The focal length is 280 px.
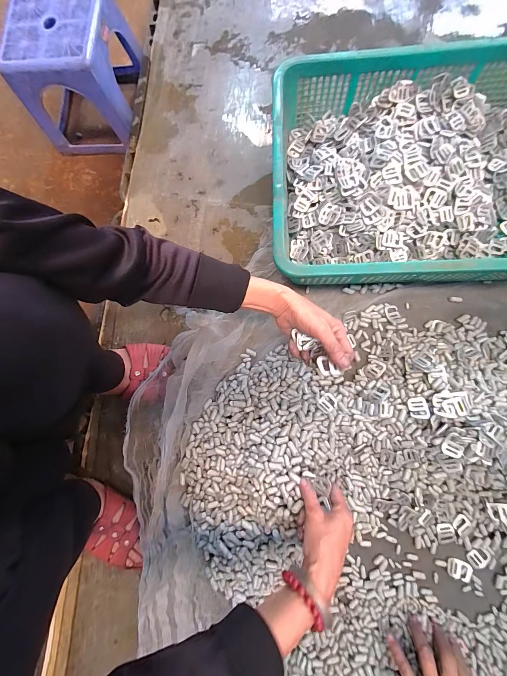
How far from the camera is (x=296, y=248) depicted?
522mm

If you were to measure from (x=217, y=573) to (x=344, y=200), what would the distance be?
654 millimetres

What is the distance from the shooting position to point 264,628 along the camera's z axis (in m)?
0.276

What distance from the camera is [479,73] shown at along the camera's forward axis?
481 millimetres

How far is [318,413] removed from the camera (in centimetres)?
45.0

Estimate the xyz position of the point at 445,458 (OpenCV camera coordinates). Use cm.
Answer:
(28.4, 17.9, 41.5)

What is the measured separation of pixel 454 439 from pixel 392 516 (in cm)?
16.9

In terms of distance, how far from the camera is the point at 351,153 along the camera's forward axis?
0.483 metres

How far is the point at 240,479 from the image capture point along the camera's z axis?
0.440 m

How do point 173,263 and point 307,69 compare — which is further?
point 307,69

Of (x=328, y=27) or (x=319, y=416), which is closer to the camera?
(x=319, y=416)

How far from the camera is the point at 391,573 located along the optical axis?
0.446 metres

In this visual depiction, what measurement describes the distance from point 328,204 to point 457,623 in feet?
2.276

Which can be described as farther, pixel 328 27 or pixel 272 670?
pixel 328 27

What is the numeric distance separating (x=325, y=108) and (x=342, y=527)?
2.290 ft

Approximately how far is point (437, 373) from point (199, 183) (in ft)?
1.837

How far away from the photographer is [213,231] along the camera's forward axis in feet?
1.831

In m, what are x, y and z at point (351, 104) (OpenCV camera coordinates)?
(0.183, -0.436, 0.522)

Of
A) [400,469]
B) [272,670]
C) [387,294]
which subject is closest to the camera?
[272,670]

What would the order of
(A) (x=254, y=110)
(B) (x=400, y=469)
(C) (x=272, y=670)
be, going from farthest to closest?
(A) (x=254, y=110) > (B) (x=400, y=469) > (C) (x=272, y=670)

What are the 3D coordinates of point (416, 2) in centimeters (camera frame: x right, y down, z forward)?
(38.0, -78.1, 65.2)

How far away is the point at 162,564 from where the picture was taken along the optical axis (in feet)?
1.443

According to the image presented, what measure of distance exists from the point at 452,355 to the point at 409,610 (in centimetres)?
39.9
